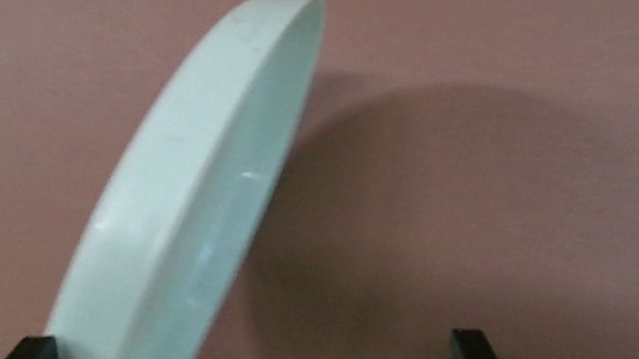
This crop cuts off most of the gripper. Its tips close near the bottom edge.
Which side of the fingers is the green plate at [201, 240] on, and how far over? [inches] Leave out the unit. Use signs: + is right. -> -1.2
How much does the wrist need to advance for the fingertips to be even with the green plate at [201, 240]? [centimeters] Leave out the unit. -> 11.5
